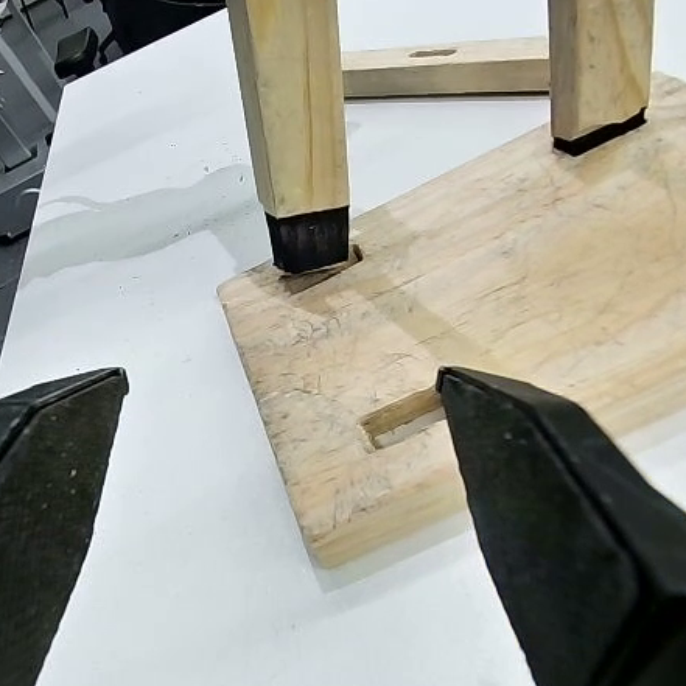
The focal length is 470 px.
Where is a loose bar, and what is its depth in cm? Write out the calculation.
Position in the image: (445, 67)
Edges: (444, 47), (448, 96)
Size in the image = √((448 - 444)² + (96 - 47)²) = 49 px
Real size ≈ 3.3 cm
Distance from the camera = focal length · real size / size in the image = 470 · 3.3 / 49 = 31.7 cm
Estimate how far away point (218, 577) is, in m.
0.172
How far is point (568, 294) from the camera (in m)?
0.168
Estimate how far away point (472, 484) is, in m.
0.088
